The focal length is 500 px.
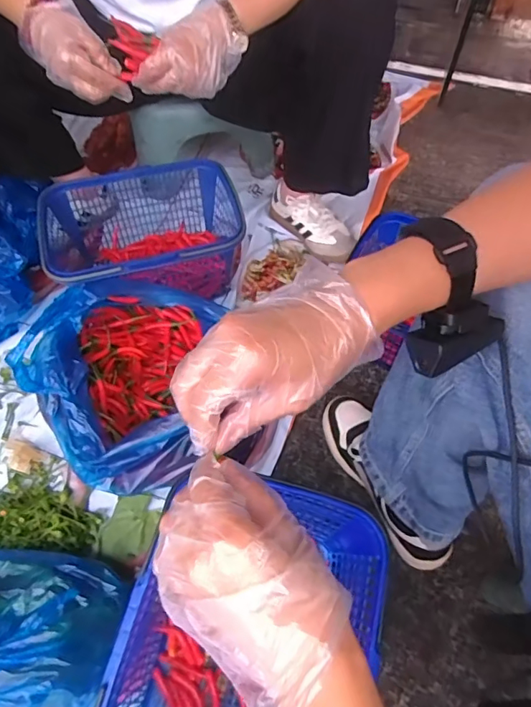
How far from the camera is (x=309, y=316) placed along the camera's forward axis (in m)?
0.311

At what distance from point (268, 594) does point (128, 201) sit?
2.662 feet

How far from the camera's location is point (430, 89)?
1.301 m

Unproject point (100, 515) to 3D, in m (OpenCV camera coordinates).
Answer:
(-0.241, 0.237, 0.726)

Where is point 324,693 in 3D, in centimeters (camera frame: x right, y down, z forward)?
(3.0, 17.5, 25.5)

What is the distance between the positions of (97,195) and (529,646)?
2.924 feet

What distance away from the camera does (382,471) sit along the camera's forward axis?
0.661 metres

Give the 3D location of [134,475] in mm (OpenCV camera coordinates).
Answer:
(-182, 169, 689)

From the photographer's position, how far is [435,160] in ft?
3.946

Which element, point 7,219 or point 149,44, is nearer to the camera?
point 149,44

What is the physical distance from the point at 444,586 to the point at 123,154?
1.073 m

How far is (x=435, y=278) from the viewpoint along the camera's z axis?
330mm

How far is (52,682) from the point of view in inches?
20.17

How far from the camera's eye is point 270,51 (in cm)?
69.4

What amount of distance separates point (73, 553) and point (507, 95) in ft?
5.024

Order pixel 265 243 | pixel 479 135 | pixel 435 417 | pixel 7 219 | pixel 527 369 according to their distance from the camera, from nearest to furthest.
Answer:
pixel 527 369
pixel 435 417
pixel 7 219
pixel 265 243
pixel 479 135

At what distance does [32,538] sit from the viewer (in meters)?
0.670

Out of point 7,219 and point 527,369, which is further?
point 7,219

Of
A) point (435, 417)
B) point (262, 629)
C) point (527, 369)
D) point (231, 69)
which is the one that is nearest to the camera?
point (262, 629)

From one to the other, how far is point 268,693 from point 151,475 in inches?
18.36

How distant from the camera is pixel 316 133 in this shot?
0.778m

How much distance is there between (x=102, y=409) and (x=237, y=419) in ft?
1.521

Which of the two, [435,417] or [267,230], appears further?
[267,230]
